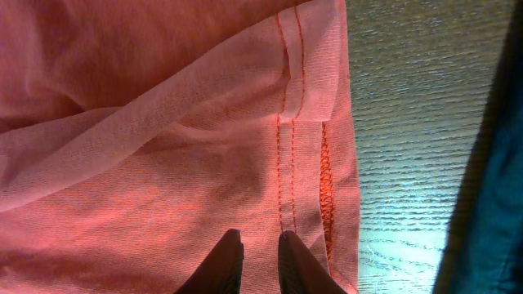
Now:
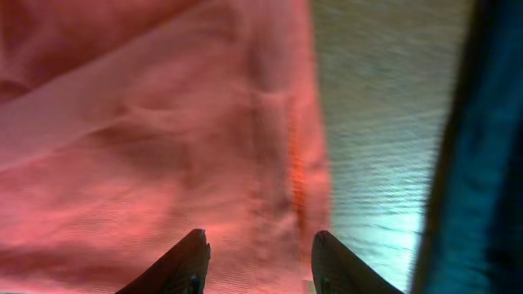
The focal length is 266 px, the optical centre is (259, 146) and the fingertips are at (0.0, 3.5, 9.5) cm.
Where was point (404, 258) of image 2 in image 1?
[427, 274]
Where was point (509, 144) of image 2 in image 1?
out of view
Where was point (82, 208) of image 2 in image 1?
[108, 215]
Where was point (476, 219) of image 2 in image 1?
[505, 240]
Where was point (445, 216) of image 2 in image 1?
[474, 235]
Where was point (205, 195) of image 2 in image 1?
[234, 207]
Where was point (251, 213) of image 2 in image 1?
[279, 226]
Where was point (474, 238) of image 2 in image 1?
[501, 259]
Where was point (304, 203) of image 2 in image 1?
[332, 218]
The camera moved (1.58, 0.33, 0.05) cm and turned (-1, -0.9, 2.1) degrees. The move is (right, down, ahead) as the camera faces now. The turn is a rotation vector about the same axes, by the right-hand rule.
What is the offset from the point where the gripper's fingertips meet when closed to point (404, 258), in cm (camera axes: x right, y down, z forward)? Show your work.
Same point in image 1: (427, 274)
Lens distortion: small
Without the rotation = (427, 274) rotated by (1, 0.9, -2.1) degrees = (436, 263)
Parallax in x = 436 - 404 = 32 px
Pixels from centre = 436 - 259 = 177 px
Depth = (focal length * move right - pixels from centre * move ahead) / parallax = (266 * 1.58 - 177 * 0.05) / 32 = (420.28 - 8.85) / 32 = 411.43 / 32 = 12.9 cm
Right of the camera ~ 7.2 cm
Down from the camera ~ 5.5 cm
From the fingertips = (right, down, depth) - fingertips = (7.2, 5.5, 12.9) - (0.0, 3.5, 9.5) = (7.2, 2.0, 3.4) cm
Between the fingers? no
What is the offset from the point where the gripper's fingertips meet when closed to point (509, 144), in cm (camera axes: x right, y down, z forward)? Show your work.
Same point in image 1: out of view, so can't triangulate
Estimated depth ~ 9.8 cm
Right of the camera ~ 9.4 cm
Down from the camera ~ 0.0 cm
From the fingertips = (right, down, depth) - fingertips = (9.4, 0.0, 9.8) - (0.0, 3.5, 9.5) = (9.4, -3.5, 0.3) cm
Between the fingers? no
